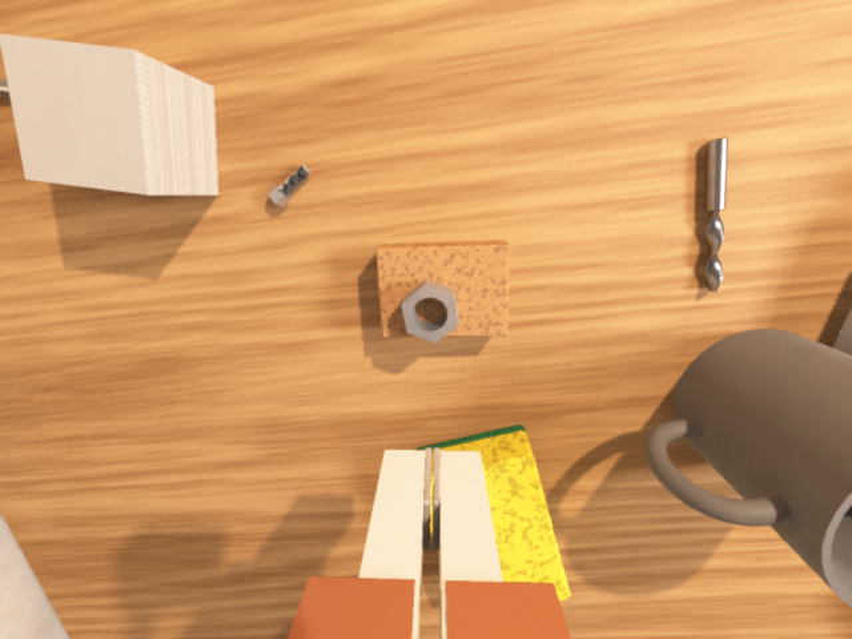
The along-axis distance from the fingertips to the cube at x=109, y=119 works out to 5 cm.
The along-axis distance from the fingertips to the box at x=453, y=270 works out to 8 cm.
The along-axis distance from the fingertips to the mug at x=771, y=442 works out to 3 cm.
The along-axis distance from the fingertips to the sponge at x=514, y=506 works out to 7 cm.
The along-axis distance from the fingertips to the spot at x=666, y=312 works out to 10 cm.
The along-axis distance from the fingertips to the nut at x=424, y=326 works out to 7 cm.
